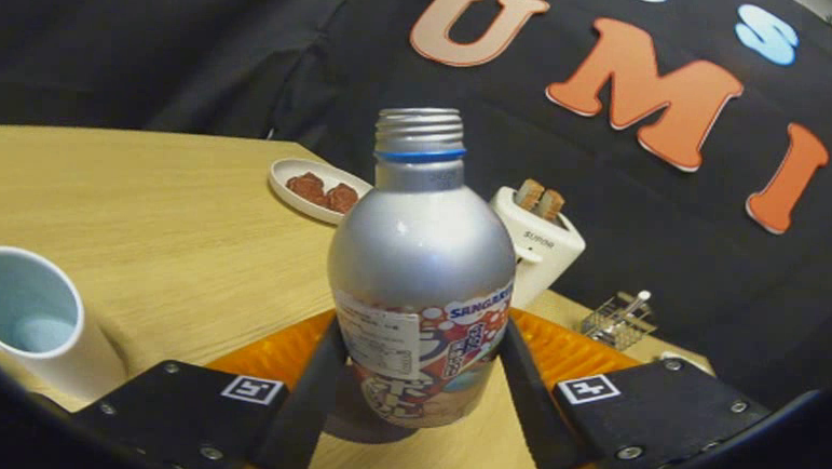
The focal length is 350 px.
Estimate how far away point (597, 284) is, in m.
0.647
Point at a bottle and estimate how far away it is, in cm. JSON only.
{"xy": [421, 254], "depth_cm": 9.6}
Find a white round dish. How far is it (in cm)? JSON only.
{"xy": [287, 168], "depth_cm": 55.7}
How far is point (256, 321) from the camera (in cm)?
25.4
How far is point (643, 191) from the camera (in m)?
0.592
